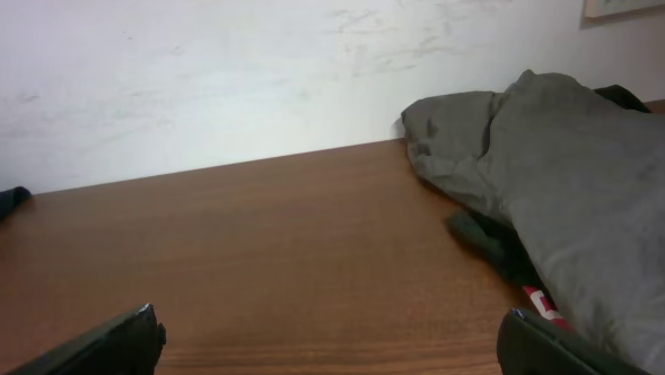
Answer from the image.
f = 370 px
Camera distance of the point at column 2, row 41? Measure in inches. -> 22.0 in.
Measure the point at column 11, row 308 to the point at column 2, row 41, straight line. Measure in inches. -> 16.7 in.
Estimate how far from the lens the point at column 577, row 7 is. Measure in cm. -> 51.8 cm.
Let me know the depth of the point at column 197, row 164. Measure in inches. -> 25.8 in.
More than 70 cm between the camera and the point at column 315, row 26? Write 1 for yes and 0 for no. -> 0
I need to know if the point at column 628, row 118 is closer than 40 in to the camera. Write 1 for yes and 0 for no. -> 1
